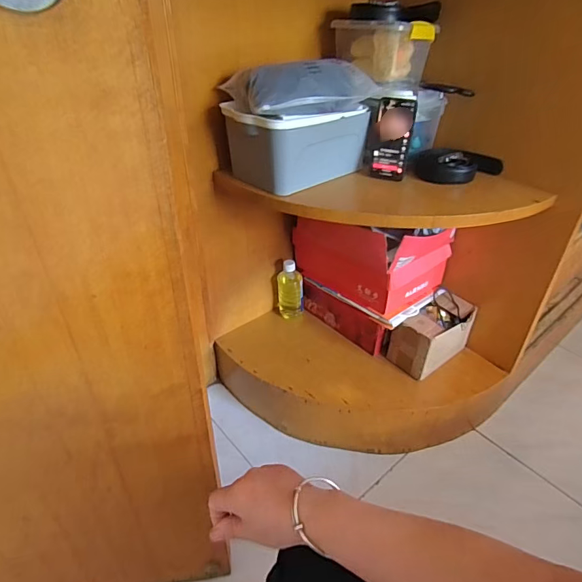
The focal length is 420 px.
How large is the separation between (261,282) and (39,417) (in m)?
0.716

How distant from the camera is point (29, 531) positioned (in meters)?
0.618

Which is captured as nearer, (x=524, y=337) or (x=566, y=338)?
(x=524, y=337)

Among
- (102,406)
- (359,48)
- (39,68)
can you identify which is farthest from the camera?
(359,48)

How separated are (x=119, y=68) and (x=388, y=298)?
759mm

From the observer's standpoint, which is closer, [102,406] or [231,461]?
[102,406]

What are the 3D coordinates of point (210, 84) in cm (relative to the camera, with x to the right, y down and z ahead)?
(-15.4, -39.4, 79.7)

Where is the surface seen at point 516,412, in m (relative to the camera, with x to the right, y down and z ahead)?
(0.663, 0.356, 1.228)

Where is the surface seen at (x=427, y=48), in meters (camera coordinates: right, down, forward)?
(0.280, -0.498, 0.860)

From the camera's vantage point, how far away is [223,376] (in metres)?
1.167

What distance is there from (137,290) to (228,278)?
2.166 ft

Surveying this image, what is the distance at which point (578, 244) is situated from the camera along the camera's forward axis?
131.5 cm

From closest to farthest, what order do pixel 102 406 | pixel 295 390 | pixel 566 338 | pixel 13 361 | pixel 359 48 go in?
pixel 13 361 → pixel 102 406 → pixel 359 48 → pixel 295 390 → pixel 566 338

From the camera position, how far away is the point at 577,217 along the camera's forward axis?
81.0cm

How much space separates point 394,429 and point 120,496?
609 millimetres

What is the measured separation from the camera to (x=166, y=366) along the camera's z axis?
1.528ft

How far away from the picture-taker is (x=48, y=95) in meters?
0.302

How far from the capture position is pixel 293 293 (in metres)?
1.159

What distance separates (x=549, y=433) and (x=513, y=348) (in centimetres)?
35.9

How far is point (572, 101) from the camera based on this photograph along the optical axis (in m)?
0.766

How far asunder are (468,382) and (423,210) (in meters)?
0.484

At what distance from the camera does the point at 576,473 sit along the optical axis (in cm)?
109.7

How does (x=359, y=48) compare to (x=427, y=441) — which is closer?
(x=359, y=48)
